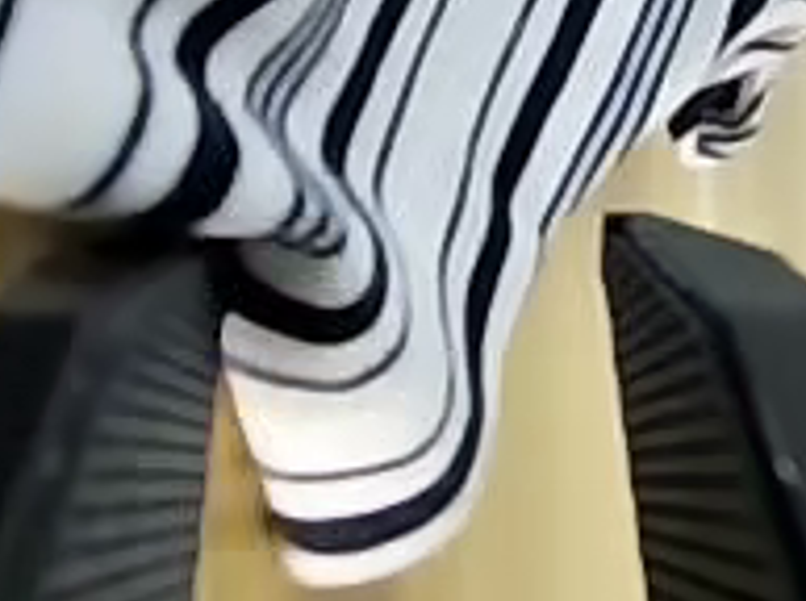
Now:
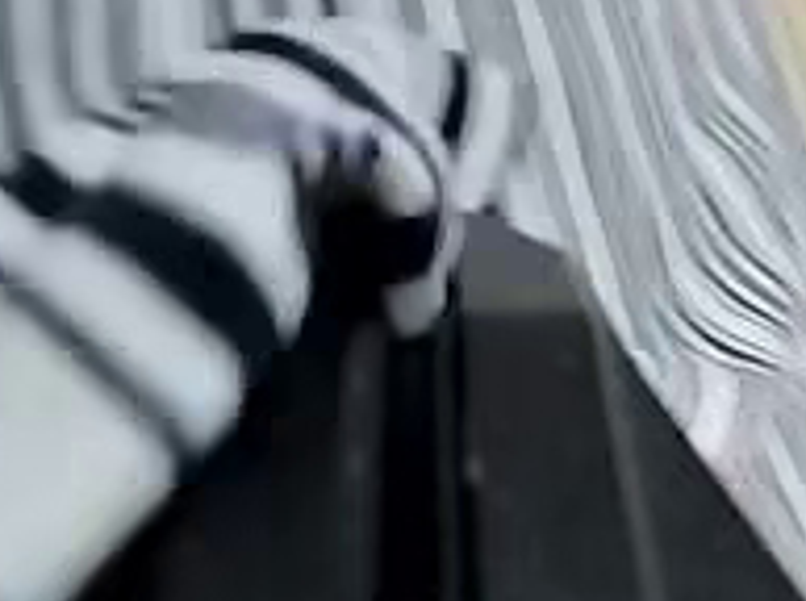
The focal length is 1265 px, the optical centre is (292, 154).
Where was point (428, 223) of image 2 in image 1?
on the gripper
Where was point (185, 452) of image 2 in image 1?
moved
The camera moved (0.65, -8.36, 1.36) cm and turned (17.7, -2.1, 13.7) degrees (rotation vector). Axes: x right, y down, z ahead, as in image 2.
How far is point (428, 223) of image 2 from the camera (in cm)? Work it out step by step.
In image 1: it moves with the camera, so can't triangulate
Depth ≈ 7.6 cm
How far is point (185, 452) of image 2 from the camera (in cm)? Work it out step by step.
In image 1: it moved, so can't triangulate
Depth ≈ 6.3 cm
